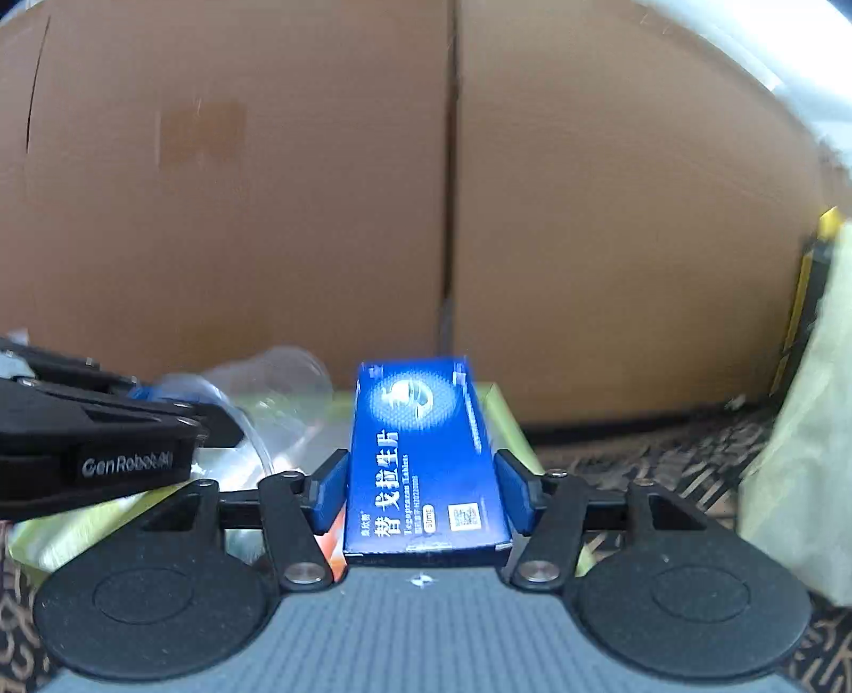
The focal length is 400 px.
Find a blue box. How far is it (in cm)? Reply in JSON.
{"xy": [424, 494], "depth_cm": 10.4}
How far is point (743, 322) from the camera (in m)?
0.403
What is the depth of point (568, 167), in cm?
28.6
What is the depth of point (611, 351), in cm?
36.6
